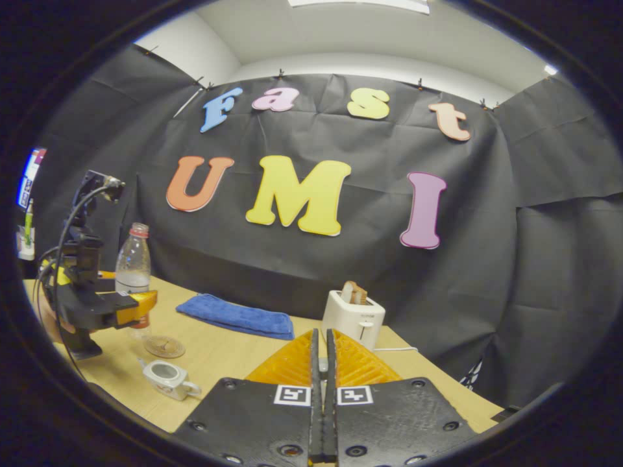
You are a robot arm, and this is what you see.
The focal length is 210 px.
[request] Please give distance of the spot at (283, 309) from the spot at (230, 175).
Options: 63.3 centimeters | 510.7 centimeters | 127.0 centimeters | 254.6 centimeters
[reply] 63.3 centimeters
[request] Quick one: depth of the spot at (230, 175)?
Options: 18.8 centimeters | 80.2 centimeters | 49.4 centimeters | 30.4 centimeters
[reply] 80.2 centimeters
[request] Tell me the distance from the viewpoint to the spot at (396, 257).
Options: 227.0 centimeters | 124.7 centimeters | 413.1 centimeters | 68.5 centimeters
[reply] 68.5 centimeters
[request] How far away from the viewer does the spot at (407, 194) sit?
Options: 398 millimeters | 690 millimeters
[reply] 690 millimeters
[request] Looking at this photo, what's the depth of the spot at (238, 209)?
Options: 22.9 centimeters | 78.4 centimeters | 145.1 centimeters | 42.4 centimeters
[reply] 78.4 centimeters
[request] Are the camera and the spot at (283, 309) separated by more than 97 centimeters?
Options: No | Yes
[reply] No
